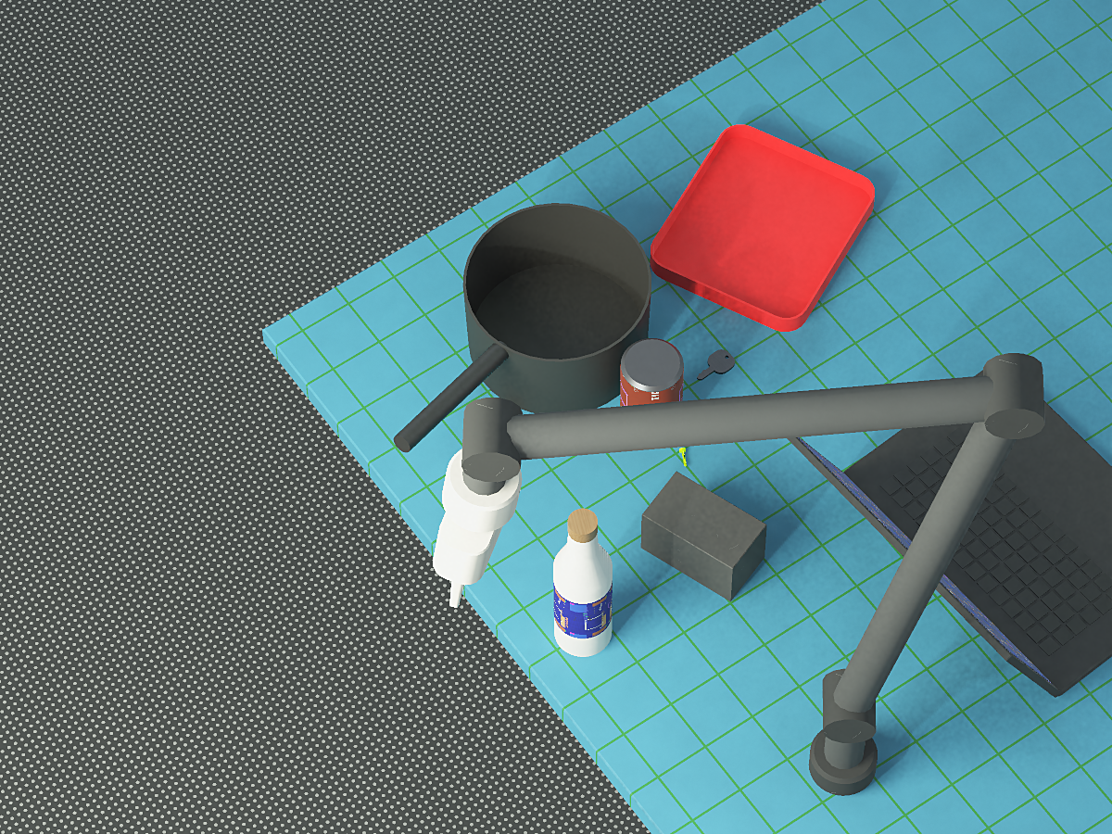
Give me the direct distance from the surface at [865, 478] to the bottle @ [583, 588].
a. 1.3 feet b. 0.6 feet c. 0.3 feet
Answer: a.
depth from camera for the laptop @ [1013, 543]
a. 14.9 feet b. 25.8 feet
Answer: a.
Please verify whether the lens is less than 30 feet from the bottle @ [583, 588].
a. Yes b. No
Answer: a.
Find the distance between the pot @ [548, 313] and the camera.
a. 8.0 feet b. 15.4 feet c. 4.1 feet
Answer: b.
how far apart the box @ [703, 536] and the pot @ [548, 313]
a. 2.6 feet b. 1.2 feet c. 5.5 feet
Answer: b.
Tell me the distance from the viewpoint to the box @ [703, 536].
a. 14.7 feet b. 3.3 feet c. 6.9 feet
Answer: a.
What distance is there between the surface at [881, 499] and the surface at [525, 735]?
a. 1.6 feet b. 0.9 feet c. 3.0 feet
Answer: c.
